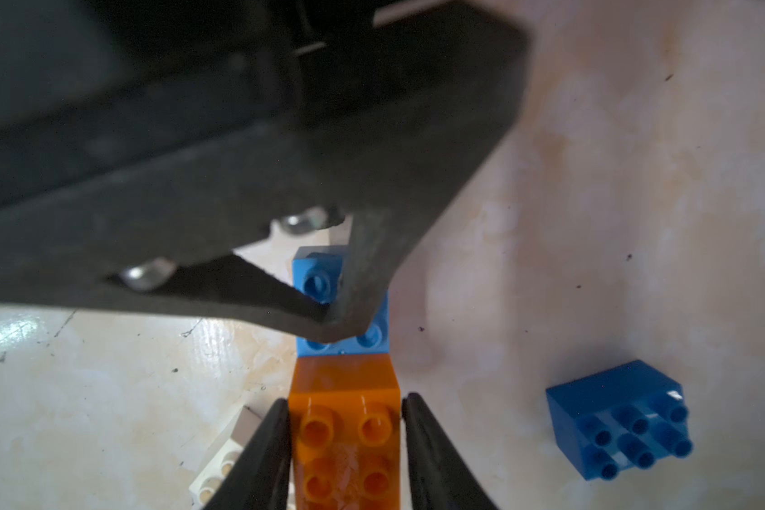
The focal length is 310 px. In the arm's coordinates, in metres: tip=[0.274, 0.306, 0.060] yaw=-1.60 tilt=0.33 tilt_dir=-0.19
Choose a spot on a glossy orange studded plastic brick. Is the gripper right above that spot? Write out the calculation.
Glossy orange studded plastic brick: pixel (347, 455)
Going straight down, the gripper lands at: (350, 416)
Offset right in the image ≈ -0.002 m
Offset up in the image ≈ -0.006 m
Image right, in the arm's axes = (cos(yaw), sin(yaw)) = (cos(-1.60), sin(-1.60)) = (-0.029, -1.000)
Image up, in the arm's axes = (-sin(yaw), cos(yaw)) = (1.000, -0.029)
Move = offset right × image right + offset up × image up = -0.002 × (-0.029, -1.000) + (-0.006) × (1.000, -0.029) = (-0.006, 0.002) m
New position = tip + move = (0.274, 0.306) + (-0.006, 0.002) = (0.268, 0.308) m
Distance to move = √((-0.006)² + 0.002²) = 0.006 m
Lined up (within 0.02 m)? 0.006 < 0.02, so yes
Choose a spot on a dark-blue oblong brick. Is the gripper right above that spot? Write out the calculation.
Dark-blue oblong brick: pixel (619, 414)
Going straight down, the gripper lands at: (350, 416)
Offset right in the image ≈ 0.121 m
Offset up in the image ≈ -0.025 m
Image right, in the arm's axes = (cos(yaw), sin(yaw)) = (cos(-1.60), sin(-1.60)) = (-0.029, -1.000)
Image up, in the arm's axes = (-sin(yaw), cos(yaw)) = (1.000, -0.029)
Move = offset right × image right + offset up × image up = 0.121 × (-0.029, -1.000) + (-0.025) × (1.000, -0.029) = (-0.029, -0.120) m
New position = tip + move = (0.274, 0.306) + (-0.029, -0.120) = (0.245, 0.186) m
Distance to move = √((-0.029)² + (-0.120)²) = 0.123 m
Lined up (within 0.02 m)? 0.123 ≥ 0.02, so no
